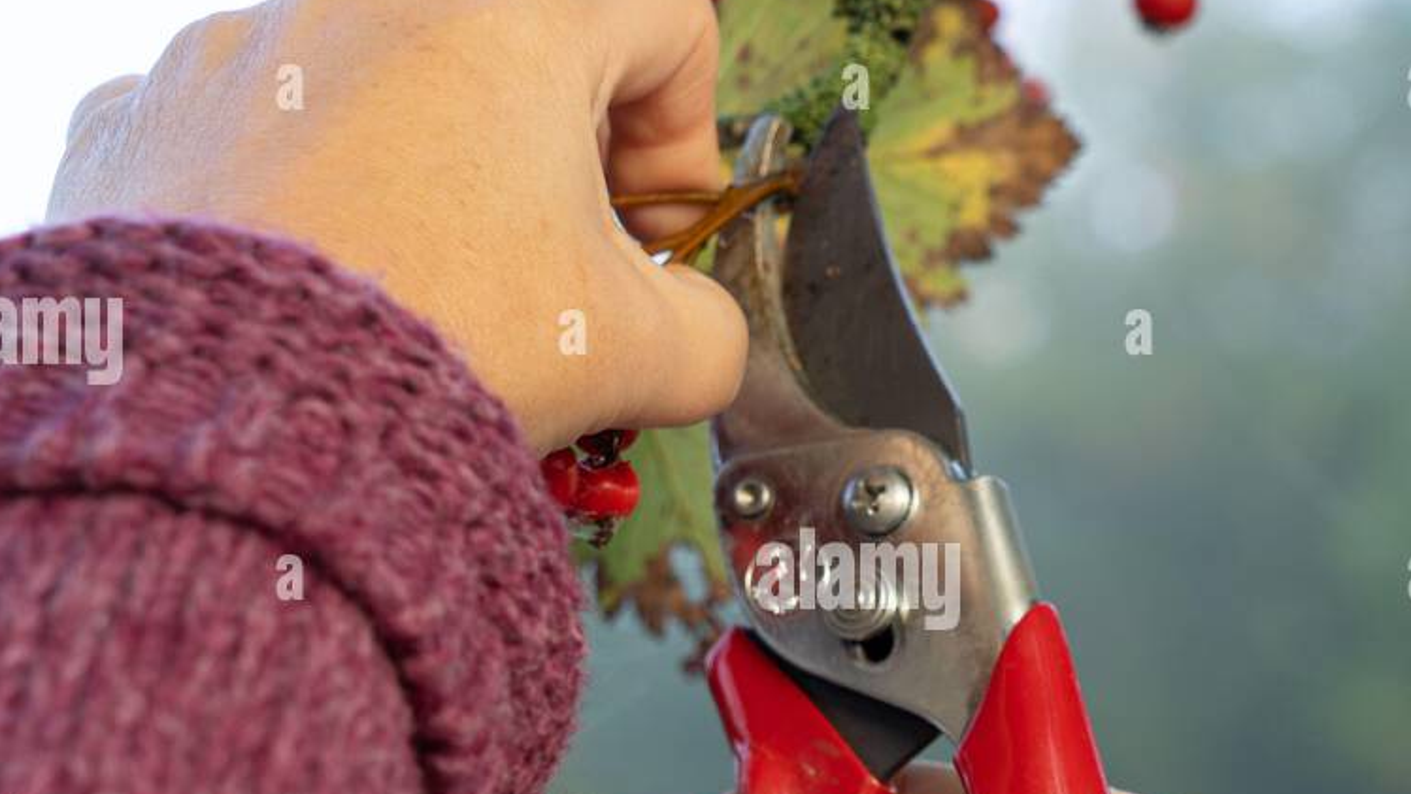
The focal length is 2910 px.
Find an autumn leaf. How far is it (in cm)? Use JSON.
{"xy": [929, 217], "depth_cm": 49.1}
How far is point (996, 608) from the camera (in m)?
0.451
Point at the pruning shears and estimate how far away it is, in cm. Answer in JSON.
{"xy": [864, 710], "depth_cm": 46.9}
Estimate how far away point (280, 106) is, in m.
0.414
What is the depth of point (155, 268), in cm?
35.8
